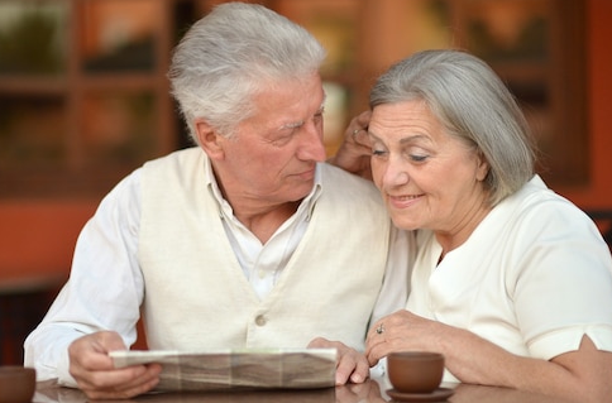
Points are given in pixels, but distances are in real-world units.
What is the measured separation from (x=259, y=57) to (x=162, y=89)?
155 inches

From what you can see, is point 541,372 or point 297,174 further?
point 297,174

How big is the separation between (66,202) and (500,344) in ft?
14.4

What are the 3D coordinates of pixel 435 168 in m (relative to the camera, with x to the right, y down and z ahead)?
(0.26, -0.07, 4.14)

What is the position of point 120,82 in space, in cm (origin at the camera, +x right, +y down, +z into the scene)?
(-75, -48, 829)

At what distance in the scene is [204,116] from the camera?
4.46 meters

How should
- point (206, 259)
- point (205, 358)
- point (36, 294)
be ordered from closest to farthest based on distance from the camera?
point (205, 358)
point (206, 259)
point (36, 294)

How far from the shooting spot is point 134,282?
14.6ft

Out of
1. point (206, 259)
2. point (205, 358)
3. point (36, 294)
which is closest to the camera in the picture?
point (205, 358)

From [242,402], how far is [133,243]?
908 mm

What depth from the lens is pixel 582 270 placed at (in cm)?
375

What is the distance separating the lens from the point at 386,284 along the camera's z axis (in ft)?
14.9

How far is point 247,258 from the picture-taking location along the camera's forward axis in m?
4.50

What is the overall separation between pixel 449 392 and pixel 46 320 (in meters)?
1.12

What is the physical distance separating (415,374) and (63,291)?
1.18 m

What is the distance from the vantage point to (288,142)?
4.38 meters

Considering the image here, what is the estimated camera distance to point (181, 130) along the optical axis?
8261 mm

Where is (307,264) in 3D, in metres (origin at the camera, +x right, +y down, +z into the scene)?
(0.00, 0.14, 4.45)

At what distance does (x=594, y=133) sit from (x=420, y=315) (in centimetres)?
366

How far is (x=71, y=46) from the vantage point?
8.30 meters

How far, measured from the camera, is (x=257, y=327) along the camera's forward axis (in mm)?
4380

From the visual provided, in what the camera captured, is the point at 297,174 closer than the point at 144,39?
Yes
